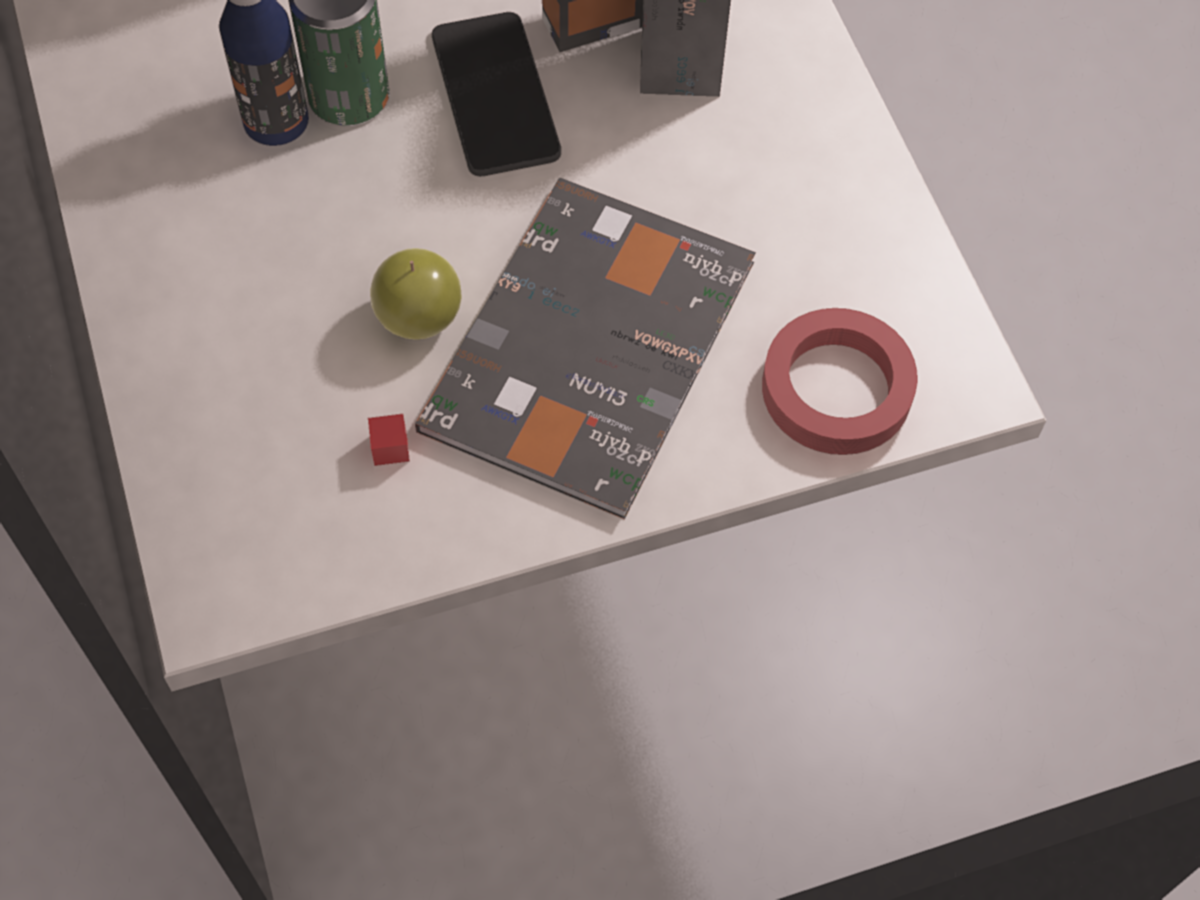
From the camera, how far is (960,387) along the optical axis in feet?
4.31

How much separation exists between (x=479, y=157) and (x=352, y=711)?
68.1cm

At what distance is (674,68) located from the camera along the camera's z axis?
1.41 m

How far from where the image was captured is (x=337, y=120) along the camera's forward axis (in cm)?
140.8

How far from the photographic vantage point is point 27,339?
3.591ft

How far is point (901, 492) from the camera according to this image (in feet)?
6.43

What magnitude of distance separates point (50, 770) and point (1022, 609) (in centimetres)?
102.6

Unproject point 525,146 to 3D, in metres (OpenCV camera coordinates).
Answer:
(-0.059, -0.240, 1.402)

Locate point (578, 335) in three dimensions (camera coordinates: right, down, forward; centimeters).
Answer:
(-1.6, -8.5, 131.2)

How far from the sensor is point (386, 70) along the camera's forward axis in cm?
140.7

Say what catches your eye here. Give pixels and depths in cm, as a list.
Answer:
- phone [495,94]: 142.7 cm

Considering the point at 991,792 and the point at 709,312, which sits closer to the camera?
the point at 709,312

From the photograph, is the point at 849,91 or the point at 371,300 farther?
the point at 849,91

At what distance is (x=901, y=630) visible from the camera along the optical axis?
1.88m

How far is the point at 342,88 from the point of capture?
1.37m

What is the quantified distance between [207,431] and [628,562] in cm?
71.8

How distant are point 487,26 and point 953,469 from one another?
800mm

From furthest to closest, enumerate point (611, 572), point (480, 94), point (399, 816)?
1. point (611, 572)
2. point (399, 816)
3. point (480, 94)
